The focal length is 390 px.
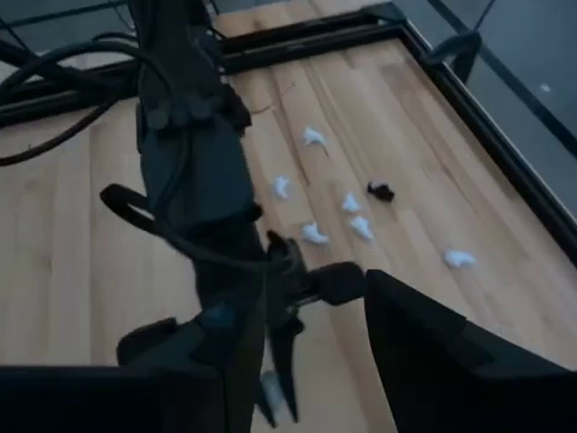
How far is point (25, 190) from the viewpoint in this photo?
51.7 centimetres

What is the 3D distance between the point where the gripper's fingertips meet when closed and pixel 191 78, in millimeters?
221

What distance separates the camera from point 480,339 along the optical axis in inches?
2.65

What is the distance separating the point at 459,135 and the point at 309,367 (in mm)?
378

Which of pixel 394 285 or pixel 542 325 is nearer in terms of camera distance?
pixel 394 285

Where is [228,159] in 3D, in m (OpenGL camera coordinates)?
(-0.034, 0.033, -0.223)

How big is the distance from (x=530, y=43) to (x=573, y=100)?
44.4 cm

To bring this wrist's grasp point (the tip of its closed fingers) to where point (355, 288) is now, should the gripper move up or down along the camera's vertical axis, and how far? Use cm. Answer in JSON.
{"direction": "down", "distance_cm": 3.3}

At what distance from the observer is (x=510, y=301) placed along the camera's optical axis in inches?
16.46

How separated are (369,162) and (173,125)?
353 millimetres

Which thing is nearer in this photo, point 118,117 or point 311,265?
point 311,265

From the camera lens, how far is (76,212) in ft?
1.621

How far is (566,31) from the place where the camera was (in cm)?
210.0

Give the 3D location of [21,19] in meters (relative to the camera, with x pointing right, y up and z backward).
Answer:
(-1.622, 1.192, -2.295)

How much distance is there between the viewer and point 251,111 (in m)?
0.590

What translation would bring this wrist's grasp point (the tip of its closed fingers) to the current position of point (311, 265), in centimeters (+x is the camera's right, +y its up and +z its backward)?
(2.0, -3.6, -33.6)

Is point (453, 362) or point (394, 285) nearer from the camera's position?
point (453, 362)

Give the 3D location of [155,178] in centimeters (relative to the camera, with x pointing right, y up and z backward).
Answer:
(-7.5, 2.1, -21.7)

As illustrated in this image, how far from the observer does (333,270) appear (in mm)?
291

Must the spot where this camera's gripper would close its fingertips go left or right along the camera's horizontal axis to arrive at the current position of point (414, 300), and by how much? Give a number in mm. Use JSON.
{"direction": "right", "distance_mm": 20}

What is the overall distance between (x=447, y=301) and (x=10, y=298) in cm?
48.6

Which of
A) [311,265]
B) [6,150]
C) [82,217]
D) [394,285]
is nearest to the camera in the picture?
[394,285]

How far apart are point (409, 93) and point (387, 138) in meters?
0.105

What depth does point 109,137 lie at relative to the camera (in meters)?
0.568

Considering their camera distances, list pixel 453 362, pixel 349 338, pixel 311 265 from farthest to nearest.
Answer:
pixel 311 265 > pixel 349 338 > pixel 453 362

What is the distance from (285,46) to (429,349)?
26.05 inches

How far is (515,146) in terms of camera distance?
1.709ft
